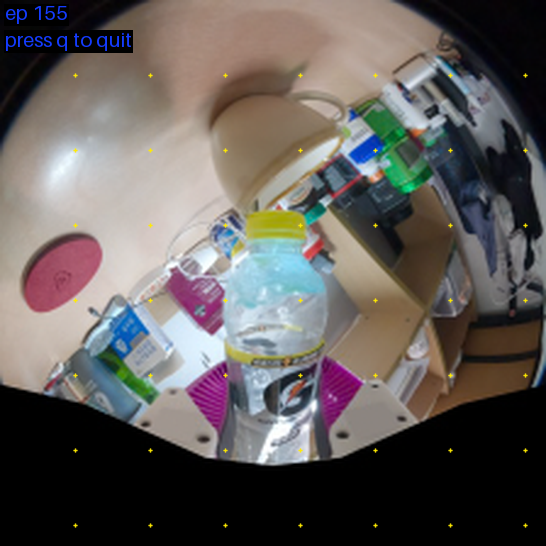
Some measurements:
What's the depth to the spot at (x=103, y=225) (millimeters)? 126 mm.
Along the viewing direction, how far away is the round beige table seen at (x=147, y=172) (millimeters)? 123 mm.
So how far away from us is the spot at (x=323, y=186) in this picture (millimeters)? 425 mm.
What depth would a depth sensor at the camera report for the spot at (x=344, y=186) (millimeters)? 412 mm.
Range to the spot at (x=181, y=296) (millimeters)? 433 mm.
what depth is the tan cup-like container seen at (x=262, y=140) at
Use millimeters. 94 mm.
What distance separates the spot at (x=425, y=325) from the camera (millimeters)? 416 mm.
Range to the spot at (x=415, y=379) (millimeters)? 295 mm.
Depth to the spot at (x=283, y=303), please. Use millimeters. 91 mm.
